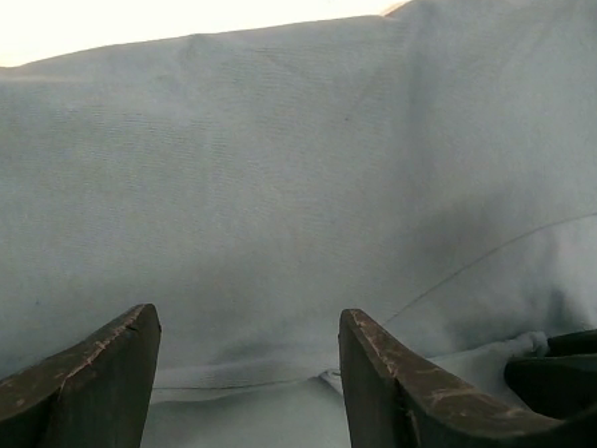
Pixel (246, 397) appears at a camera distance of 20 centimeters.
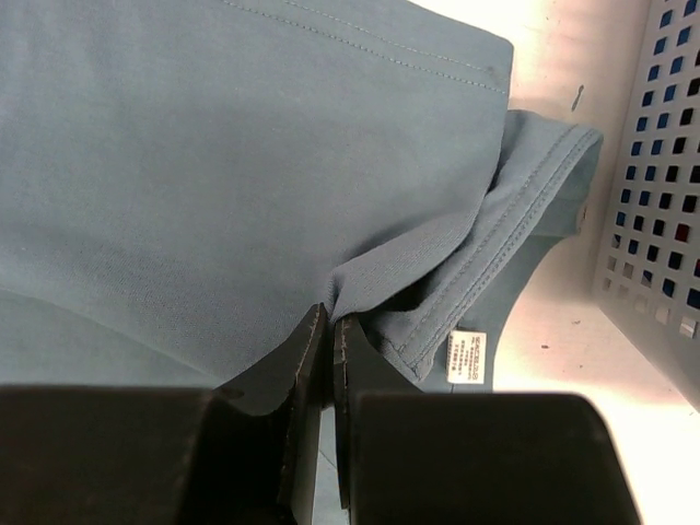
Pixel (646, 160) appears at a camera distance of 18 centimeters.
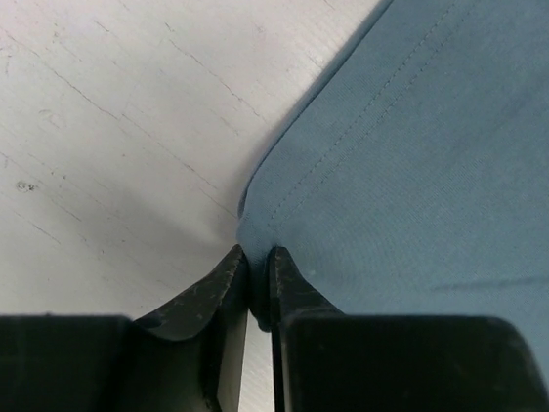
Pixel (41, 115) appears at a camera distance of 14 centimeters.
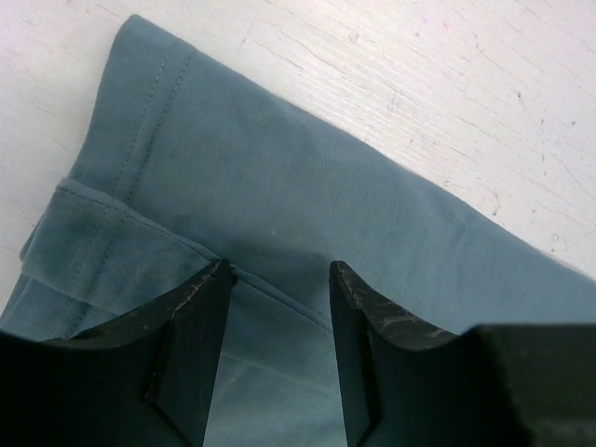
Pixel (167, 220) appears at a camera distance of 15 centimeters.
